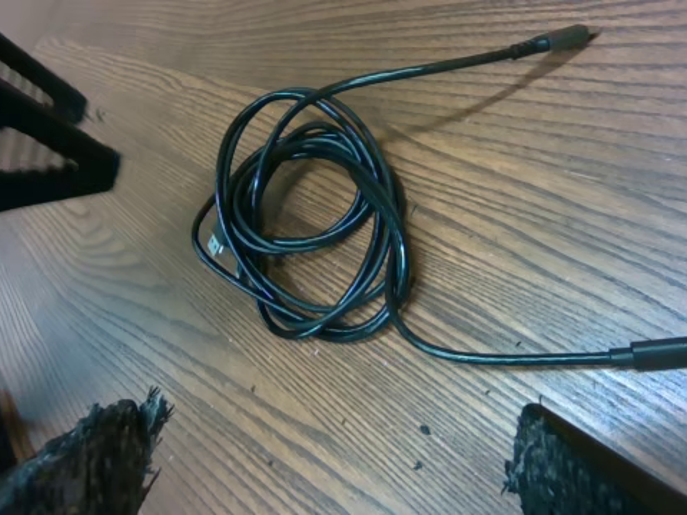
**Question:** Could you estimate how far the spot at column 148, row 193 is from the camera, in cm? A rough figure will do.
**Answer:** 40cm

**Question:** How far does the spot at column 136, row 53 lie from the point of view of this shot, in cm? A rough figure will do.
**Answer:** 51cm

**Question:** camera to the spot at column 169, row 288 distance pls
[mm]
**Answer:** 345mm

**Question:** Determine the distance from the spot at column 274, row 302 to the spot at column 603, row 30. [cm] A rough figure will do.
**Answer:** 21cm

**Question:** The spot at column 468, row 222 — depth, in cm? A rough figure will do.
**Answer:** 23cm

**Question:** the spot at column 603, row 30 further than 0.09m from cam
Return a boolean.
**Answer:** true

